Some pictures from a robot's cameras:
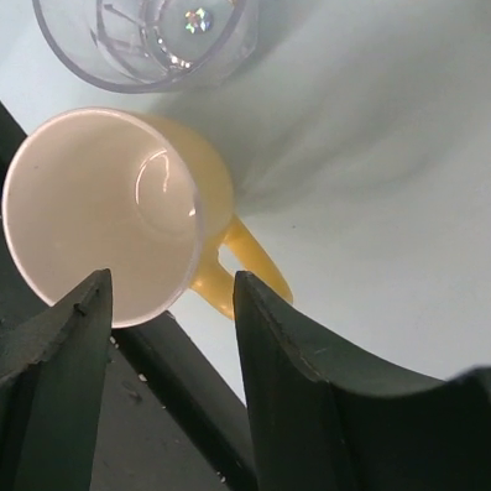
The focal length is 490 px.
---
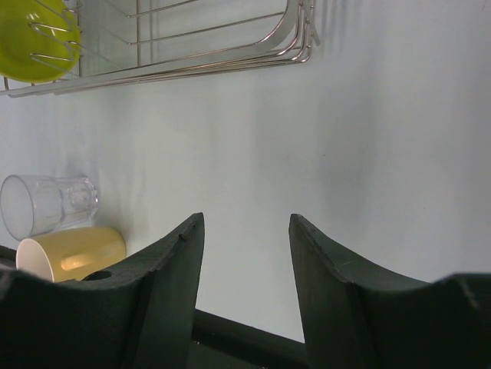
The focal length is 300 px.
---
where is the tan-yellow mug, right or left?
left
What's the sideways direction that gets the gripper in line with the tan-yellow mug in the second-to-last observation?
left
